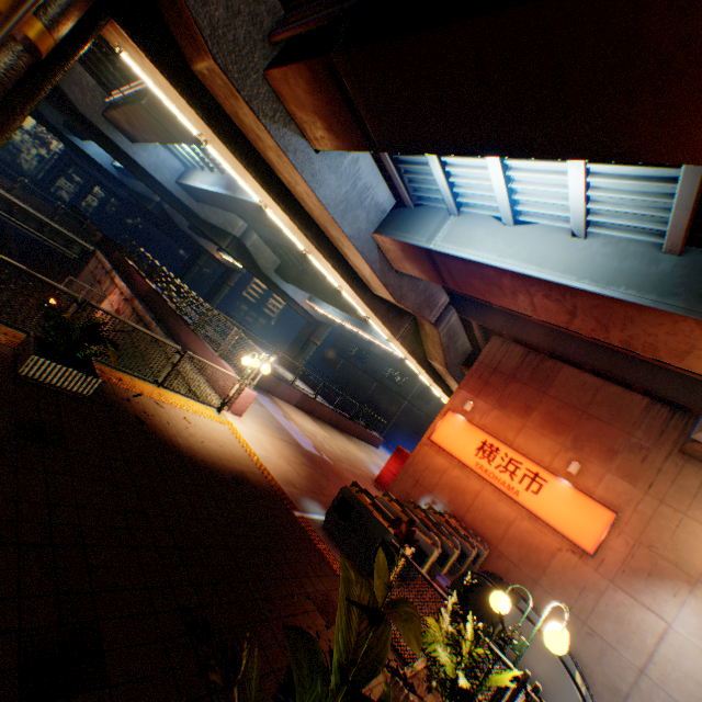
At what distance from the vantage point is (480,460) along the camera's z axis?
14164 mm

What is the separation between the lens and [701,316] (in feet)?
20.9

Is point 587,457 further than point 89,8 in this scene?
Yes

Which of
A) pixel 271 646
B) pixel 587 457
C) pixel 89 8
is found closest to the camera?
pixel 271 646

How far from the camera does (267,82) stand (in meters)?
8.16

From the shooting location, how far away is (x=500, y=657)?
189 inches

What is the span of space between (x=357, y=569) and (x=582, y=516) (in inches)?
500

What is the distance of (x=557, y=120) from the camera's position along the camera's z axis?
486cm

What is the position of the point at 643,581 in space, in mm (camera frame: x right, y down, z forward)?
(8797, 6948, 10562)

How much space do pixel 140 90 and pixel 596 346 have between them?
73.8 ft

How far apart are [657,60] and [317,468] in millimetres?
11840

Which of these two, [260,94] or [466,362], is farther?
[466,362]

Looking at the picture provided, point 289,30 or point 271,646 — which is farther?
point 289,30

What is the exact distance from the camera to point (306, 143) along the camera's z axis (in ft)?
30.6

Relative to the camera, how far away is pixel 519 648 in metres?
4.92

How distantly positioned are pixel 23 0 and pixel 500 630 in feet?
38.5

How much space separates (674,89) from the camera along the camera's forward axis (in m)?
3.80

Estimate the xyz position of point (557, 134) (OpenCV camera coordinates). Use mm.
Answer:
(2964, -3105, 5031)

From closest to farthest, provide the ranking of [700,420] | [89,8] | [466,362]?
1. [89,8]
2. [700,420]
3. [466,362]

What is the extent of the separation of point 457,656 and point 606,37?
7445 mm

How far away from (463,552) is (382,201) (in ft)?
38.7

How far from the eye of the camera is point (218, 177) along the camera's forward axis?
22.3 meters

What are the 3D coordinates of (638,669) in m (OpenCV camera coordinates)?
(8.09, 8.96, 9.87)
